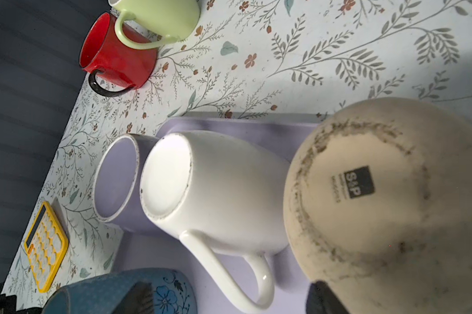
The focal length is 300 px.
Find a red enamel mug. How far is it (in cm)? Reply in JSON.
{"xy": [122, 65], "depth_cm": 43.7}
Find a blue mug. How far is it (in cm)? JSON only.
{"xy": [81, 305], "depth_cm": 21.6}
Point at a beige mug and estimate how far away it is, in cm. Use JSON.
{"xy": [410, 213], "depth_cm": 10.4}
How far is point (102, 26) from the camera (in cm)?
46.6
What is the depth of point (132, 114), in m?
0.47
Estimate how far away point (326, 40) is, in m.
0.27
